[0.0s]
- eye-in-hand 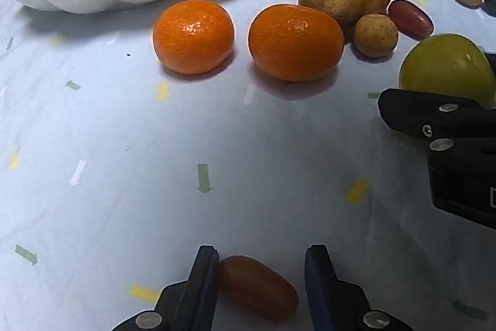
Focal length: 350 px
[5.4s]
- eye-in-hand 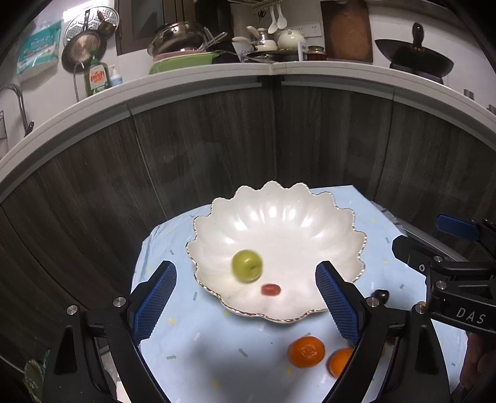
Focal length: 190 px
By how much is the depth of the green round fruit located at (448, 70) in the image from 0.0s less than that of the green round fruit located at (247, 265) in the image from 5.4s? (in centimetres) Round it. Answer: 14 cm
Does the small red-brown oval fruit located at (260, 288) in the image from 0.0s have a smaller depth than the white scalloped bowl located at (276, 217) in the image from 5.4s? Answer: yes
